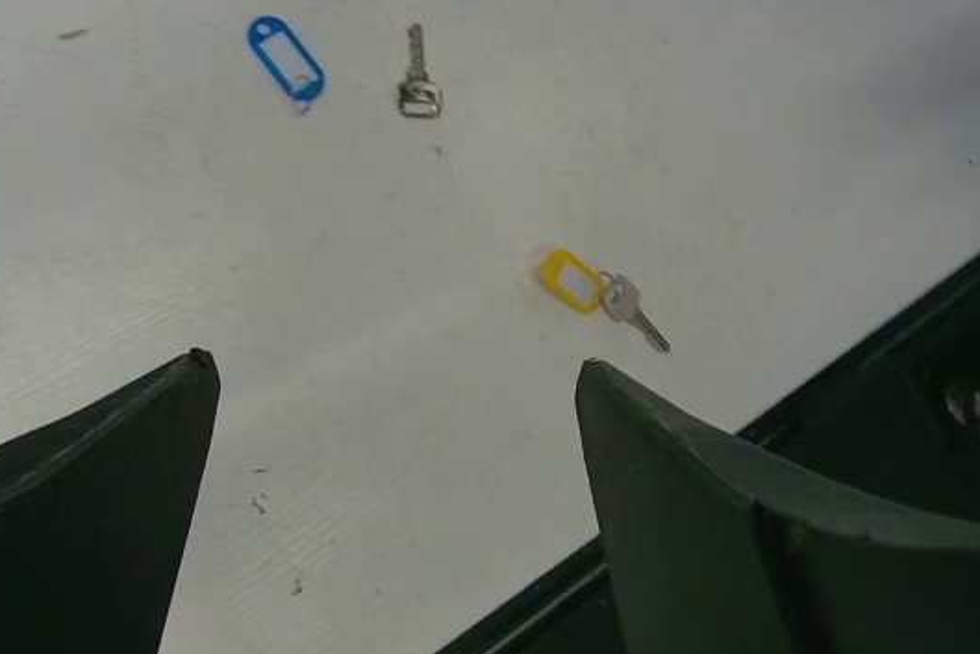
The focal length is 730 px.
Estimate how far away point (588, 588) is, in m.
0.39
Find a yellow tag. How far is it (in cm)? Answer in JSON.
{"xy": [571, 280], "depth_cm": 39.6}
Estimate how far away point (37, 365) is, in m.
0.32
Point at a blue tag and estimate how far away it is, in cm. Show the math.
Position in the image: (275, 41)
Endpoints: (257, 19), (316, 97)
Apparent size = √((316 - 257)² + (97 - 19)²) = 98 px
True size ≈ 5.0 cm
Depth = focal length · true size / apparent size = 730 · 5.0 / 98 = 37.2 cm
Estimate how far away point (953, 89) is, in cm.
50.6
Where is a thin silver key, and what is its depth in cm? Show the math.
Position in the image: (619, 301)
Endpoints: (608, 286), (669, 348)
Apparent size = √((669 - 608)² + (348 - 286)²) = 87 px
True size ≈ 5.0 cm
Depth = focal length · true size / apparent size = 730 · 5.0 / 87 = 42.0 cm
